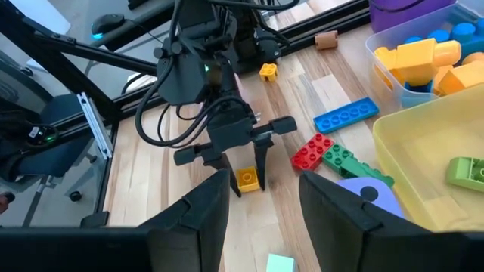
In which lateral direction, left or right, does the red block @ (306,159) sit relative to the gripper?
Answer: right
Is 600 mm more than the distance from the fingertips to the blue block @ (336,119)?
Answer: Yes
The small yellow block @ (247,180) is the target. How far do I shift sideways and vertically to align (millimetres)?
Answer: left: 4; down: 138
what's the forward distance to the green block @ (464,174) from the fingertips along the gripper's axis
Measure in millimetres.
Answer: 158
Left/right offset of the green block @ (464,174) with respect to the end effector (millimetres)?
Answer: right: 250
In gripper-forward terms, how far away is the small yellow block @ (247,180) from the tips (millimetres)?
Answer: 231
Would a 200 mm advance of the TCP along its approach vector fall short of the red block @ (306,159)?
Answer: Yes
